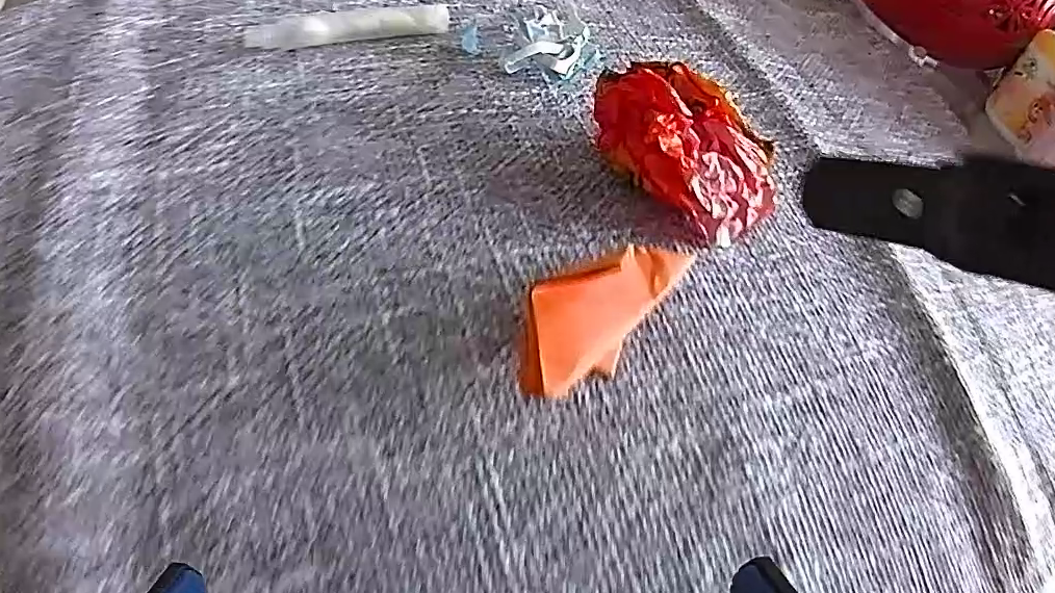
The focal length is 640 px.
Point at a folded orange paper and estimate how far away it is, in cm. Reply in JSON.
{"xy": [593, 319], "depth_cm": 16.2}
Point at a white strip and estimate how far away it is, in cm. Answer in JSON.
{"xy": [346, 26], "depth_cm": 22.8}
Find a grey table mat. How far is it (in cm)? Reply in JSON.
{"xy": [160, 341], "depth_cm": 16.1}
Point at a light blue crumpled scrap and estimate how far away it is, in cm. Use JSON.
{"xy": [546, 40], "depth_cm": 22.8}
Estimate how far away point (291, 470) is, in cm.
15.2
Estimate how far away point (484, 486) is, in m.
0.158
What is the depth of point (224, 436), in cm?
15.2
